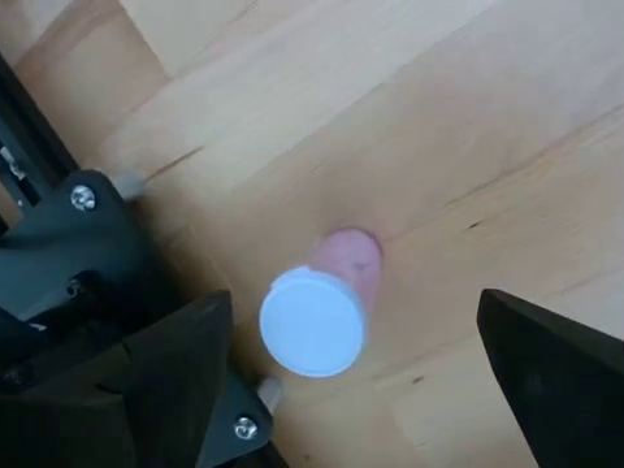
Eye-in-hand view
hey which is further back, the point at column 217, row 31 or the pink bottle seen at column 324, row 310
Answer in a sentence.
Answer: Checking the point at column 217, row 31 against the pink bottle seen at column 324, row 310, the farther from the camera turns out to be the point at column 217, row 31.
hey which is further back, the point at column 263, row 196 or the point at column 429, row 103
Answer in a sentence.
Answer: Checking the point at column 263, row 196 against the point at column 429, row 103, the farther from the camera turns out to be the point at column 263, row 196.
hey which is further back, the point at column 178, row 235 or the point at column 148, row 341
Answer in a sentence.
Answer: Checking the point at column 178, row 235 against the point at column 148, row 341, the farther from the camera turns out to be the point at column 178, row 235.
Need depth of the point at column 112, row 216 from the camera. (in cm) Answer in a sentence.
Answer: The range from the camera to the point at column 112, row 216 is 15.6 centimeters.
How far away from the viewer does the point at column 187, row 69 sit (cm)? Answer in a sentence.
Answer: The photo places the point at column 187, row 69 at a depth of 15.8 centimeters.
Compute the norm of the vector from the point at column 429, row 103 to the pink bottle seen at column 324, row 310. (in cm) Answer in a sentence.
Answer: The estimated distance from the pink bottle seen at column 324, row 310 to the point at column 429, row 103 is 8.1 centimeters.
